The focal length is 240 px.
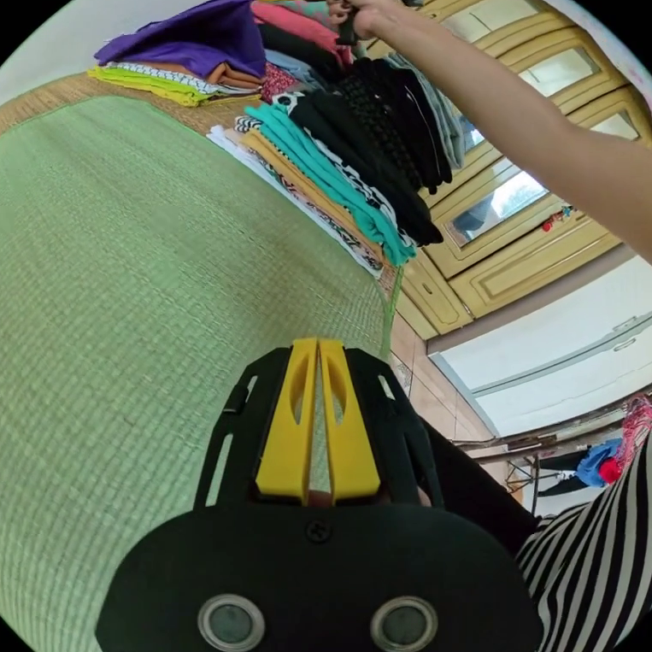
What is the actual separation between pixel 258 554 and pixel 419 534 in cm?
3.8

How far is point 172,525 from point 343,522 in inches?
1.74

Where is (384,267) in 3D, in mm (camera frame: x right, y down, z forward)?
(136, -136, 542)

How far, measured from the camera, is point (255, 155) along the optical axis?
386 millimetres

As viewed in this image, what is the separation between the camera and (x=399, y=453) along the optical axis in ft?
0.219

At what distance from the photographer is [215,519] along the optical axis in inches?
1.68

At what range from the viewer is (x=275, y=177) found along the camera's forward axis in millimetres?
409

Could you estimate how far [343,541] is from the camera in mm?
40

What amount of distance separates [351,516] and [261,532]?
22mm

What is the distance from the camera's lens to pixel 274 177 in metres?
0.409

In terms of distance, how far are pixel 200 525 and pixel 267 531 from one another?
1.8cm

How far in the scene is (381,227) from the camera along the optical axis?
1.406 ft

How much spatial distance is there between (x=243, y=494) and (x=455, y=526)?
0.058 meters

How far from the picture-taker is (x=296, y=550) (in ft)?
0.125

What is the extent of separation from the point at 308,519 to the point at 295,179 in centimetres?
47.9

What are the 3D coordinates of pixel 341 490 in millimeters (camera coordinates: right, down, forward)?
(5, 46, 58)

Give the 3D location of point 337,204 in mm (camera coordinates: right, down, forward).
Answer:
(22, -228, 424)

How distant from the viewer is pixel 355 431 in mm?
75
